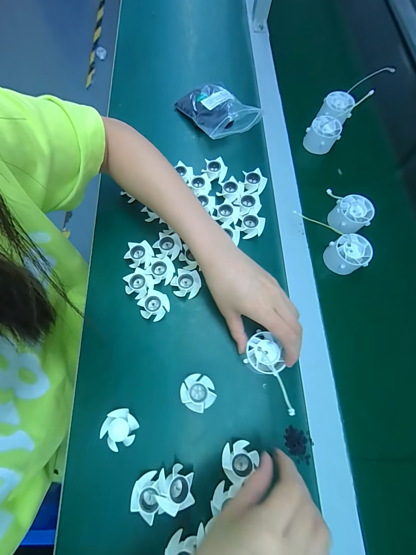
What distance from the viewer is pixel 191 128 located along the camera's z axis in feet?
1.537

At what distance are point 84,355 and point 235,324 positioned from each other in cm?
21.4

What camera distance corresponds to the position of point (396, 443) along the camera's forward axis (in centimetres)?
58.8

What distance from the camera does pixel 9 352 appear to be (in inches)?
10.20

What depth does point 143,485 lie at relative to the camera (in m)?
0.267

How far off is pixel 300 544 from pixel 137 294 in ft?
0.981

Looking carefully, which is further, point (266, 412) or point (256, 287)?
point (266, 412)

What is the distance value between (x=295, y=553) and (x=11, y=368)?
0.316 m

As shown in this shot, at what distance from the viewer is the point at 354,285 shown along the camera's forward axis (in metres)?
0.667

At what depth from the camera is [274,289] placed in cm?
28.8

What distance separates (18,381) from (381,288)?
737mm

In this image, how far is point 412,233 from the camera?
589 mm

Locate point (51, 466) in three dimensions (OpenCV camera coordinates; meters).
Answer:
(-0.193, 0.231, 0.281)

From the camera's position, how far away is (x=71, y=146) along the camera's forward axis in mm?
263

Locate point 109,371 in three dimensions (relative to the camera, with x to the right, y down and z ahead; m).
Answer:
(-0.139, 0.129, 0.328)

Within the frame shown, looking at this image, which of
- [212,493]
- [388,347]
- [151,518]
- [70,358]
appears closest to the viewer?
[151,518]

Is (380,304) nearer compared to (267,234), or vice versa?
(267,234)

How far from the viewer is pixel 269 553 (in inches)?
6.89

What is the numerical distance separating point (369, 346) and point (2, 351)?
74.4 cm

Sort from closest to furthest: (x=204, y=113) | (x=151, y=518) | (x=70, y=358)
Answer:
(x=151, y=518), (x=70, y=358), (x=204, y=113)

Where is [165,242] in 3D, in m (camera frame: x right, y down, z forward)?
(-0.069, -0.053, 0.375)

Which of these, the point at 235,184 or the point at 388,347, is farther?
the point at 388,347

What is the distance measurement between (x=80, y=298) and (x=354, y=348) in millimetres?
661
